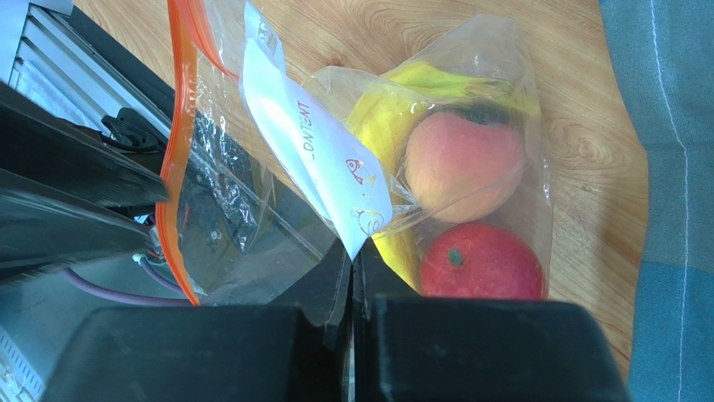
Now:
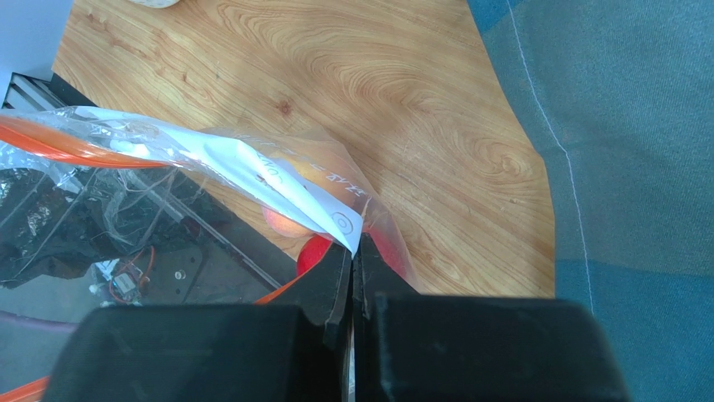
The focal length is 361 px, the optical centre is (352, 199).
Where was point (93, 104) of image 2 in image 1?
[120, 44]
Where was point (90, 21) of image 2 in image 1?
out of view
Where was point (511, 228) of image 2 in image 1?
[579, 216]
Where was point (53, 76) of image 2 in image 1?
[73, 9]
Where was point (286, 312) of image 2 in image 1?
on the gripper
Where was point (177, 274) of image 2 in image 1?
[213, 234]
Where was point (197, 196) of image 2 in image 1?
[235, 155]
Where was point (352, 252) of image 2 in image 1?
on the gripper
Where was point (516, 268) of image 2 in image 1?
[579, 258]
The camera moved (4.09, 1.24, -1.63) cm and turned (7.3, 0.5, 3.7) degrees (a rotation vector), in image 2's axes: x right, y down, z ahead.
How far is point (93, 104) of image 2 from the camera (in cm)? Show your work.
Match in image 1: (120, 44)
Lens distortion: small
Without the rotation = (120, 44) rotated by (-7.3, -0.5, -3.7) degrees = (118, 110)
Disparity in x = 118 - 93 = 25 px
Pixels from centre = 118 - 352 = -234 px
Depth = (focal length · move right - pixels from centre · move ahead) / disparity = (361 · 4.09 - (-234) · (-1.63)) / 25 = (1476.49 - 381.42) / 25 = 1095.07 / 25 = 43.8 cm
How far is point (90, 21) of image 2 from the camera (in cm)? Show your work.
Match in image 1: out of view, so can't triangulate
Estimated depth ≈ 43.4 cm
